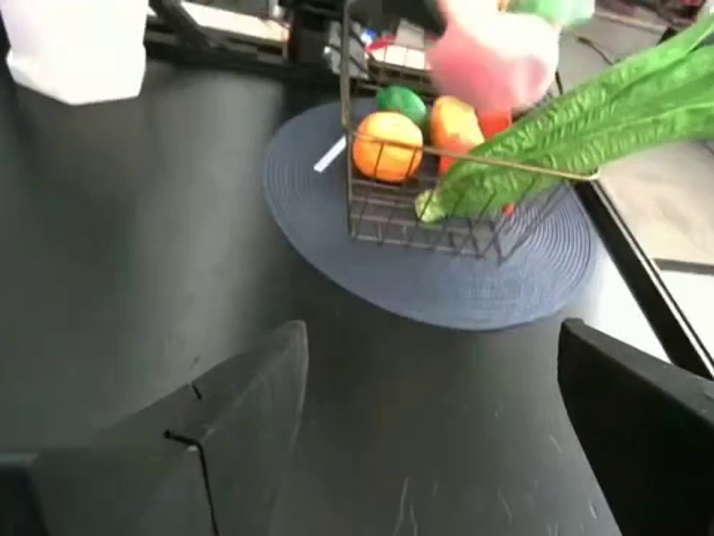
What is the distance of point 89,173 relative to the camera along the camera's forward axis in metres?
0.440

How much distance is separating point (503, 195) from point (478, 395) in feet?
0.567

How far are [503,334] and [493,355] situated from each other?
0.087 ft

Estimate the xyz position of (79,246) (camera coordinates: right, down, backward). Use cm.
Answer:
(-20.9, -1.6, -38.2)

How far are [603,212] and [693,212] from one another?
7.398 feet

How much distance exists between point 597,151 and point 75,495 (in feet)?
1.267

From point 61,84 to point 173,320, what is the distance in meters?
0.303

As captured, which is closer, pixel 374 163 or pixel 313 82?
pixel 374 163

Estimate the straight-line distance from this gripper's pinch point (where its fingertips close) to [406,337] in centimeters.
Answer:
27.5

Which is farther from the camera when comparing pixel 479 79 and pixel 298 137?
pixel 298 137

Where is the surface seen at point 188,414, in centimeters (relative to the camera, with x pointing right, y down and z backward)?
(-2.3, 2.0, -6.7)

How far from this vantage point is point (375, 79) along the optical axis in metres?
0.654

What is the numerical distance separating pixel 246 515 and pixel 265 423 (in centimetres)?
1.4

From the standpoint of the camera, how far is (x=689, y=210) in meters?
2.294

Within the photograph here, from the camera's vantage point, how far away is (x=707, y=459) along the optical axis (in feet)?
0.194

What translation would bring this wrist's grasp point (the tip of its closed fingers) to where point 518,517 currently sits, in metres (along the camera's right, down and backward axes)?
(0.083, 0.140, -0.189)

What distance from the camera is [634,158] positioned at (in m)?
2.573

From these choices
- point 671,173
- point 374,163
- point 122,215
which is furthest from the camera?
point 671,173

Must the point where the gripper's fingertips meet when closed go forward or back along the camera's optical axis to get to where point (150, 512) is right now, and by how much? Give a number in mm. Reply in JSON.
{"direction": "back", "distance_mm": 57}

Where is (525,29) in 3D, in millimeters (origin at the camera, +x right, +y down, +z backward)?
(83, -117, -227)

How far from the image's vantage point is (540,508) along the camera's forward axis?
0.996 ft

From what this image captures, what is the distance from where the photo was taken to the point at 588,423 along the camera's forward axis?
8.9 centimetres

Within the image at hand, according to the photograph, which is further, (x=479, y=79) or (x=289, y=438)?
(x=479, y=79)

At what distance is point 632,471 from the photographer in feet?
0.247

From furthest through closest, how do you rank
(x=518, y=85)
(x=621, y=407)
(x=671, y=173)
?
(x=671, y=173)
(x=518, y=85)
(x=621, y=407)

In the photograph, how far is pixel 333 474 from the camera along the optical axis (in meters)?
0.297

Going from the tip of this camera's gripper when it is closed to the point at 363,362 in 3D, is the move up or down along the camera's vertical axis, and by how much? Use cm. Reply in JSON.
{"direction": "down", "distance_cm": 5.2}
